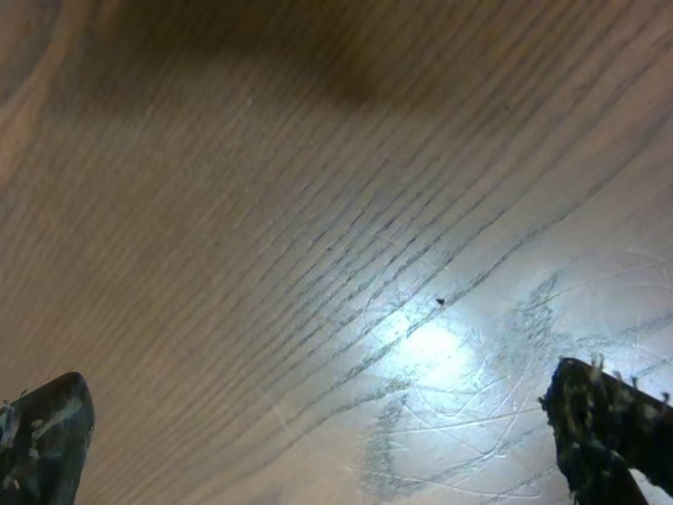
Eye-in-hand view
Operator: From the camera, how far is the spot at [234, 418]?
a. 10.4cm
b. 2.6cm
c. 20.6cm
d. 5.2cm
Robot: c.
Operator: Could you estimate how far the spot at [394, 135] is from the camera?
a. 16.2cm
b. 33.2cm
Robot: a.
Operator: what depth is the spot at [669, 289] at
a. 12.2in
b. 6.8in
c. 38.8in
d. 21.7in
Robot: b.
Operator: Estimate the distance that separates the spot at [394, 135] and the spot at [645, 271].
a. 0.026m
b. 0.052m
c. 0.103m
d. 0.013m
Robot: c.
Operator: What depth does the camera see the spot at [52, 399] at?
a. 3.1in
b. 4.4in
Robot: a.
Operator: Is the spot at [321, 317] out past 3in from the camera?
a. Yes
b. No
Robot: a.
